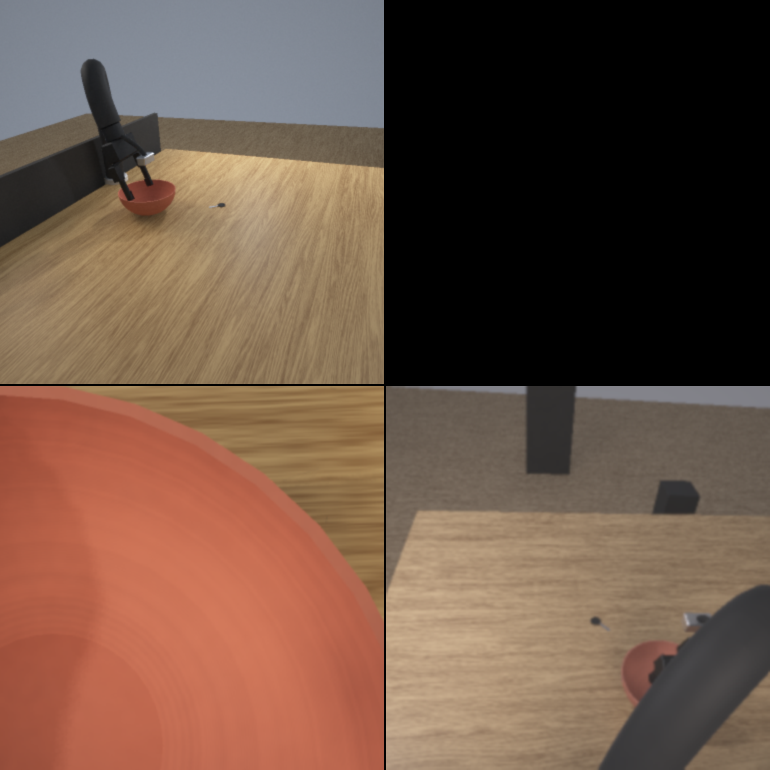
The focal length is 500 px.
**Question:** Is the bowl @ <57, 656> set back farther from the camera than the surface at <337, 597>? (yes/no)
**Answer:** Yes.

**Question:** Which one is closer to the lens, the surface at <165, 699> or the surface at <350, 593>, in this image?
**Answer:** The surface at <350, 593>.

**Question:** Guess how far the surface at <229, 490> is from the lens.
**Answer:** 11.7 centimetres.

